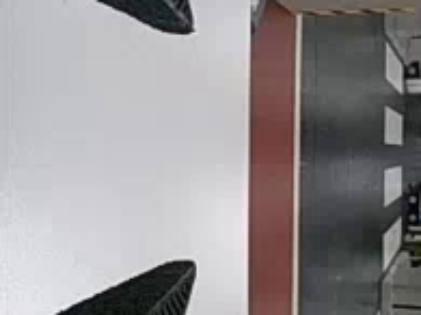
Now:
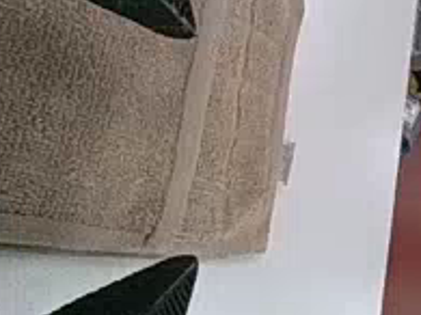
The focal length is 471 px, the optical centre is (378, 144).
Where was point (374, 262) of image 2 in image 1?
[241, 89]
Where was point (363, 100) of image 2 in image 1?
out of view
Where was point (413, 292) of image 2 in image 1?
[272, 164]
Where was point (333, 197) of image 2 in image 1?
[212, 47]
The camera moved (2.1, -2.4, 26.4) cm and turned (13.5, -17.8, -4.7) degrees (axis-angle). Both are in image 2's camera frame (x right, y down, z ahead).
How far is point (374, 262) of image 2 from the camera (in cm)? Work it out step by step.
Match in image 1: (241, 89)
Lens distortion: small
Without the rotation = (241, 89) rotated by (-13.5, 17.8, 4.7) degrees = (392, 197)
Parallax in y = 197 − 262 = -65 px
Pixels from centre = 197 − 144 = 53 px
Depth = (focal length × move down − pixels from centre × move ahead) / parallax = (471 × (-2.4) − 53 × 26.4) / (-65) = (-1130.4 − 1399.2) / (-65) = -2529.6 / (-65) = 38.9 cm
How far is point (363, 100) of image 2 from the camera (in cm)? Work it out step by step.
Match in image 1: out of view, so can't triangulate
Depth by eye ≈ 36.9 cm
